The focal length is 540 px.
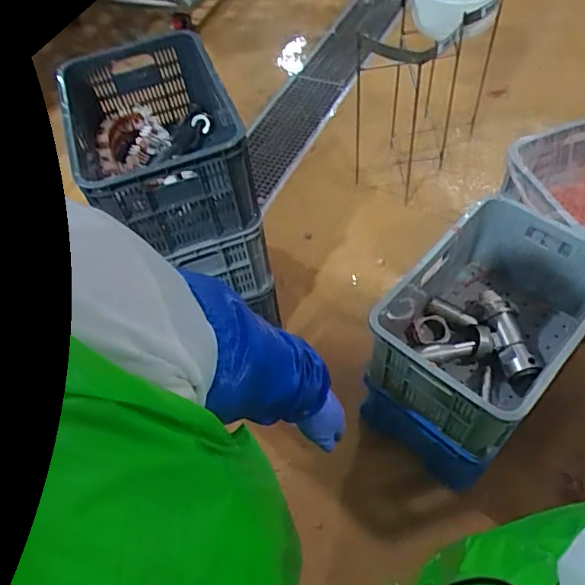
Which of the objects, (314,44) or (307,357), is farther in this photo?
(314,44)

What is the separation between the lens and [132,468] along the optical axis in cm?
23.6

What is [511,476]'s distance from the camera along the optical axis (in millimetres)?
1553

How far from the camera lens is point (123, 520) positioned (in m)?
0.230

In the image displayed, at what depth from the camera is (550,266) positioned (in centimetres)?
134.9

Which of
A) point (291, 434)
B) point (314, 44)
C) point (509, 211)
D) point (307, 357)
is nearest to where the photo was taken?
point (307, 357)

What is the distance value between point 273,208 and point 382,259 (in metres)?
0.456

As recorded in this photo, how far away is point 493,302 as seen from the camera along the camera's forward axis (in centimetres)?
135.1

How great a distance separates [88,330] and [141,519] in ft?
0.281

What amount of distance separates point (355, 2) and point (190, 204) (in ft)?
5.811

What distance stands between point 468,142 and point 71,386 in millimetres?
2230

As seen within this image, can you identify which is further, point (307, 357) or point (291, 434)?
point (291, 434)

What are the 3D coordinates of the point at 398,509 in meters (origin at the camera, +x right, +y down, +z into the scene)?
(0.272, 0.554, 1.388)

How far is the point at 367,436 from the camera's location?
1476 mm

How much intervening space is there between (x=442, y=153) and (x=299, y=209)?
1.910 feet

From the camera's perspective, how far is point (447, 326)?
1378 mm

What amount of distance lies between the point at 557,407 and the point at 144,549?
62.37 inches

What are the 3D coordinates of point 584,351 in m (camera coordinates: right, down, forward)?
(0.849, 0.172, 1.577)

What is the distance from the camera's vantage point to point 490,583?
0.509m

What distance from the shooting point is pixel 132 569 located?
0.230m

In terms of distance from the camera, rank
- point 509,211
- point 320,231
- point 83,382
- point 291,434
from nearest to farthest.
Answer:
1. point 83,382
2. point 509,211
3. point 291,434
4. point 320,231

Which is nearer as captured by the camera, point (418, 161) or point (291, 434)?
point (291, 434)

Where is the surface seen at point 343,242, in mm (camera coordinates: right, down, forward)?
(177, -174, 1892)
